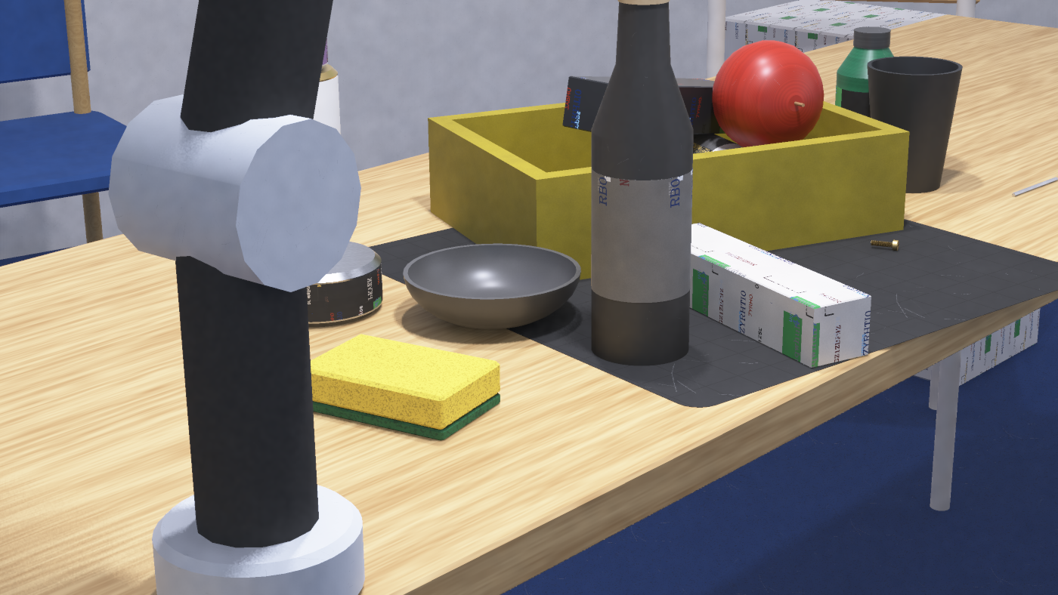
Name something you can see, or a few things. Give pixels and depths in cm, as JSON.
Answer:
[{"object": "cup", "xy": [917, 110], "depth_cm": 137.5}, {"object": "sponge", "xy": [403, 386], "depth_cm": 95.8}]

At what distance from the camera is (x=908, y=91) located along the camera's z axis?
136.9 cm

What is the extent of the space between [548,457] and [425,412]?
0.239ft

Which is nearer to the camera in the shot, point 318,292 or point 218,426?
point 218,426

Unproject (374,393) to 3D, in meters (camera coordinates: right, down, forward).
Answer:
(-0.085, 0.053, 0.964)

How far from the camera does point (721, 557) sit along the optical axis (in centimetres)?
240.4

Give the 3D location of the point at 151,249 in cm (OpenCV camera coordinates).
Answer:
(-15.9, -2.0, 73.9)

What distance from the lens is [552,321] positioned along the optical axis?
1.129 metres

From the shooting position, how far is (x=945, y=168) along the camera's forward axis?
147.8 cm

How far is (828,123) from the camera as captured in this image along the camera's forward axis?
135.6cm

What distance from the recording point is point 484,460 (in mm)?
927

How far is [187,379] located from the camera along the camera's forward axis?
74.8 cm

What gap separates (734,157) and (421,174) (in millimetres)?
338

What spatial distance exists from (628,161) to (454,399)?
0.576ft

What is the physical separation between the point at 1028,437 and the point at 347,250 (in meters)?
1.872

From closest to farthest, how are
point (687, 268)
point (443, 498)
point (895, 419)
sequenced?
1. point (443, 498)
2. point (687, 268)
3. point (895, 419)

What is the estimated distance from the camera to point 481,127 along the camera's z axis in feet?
4.424
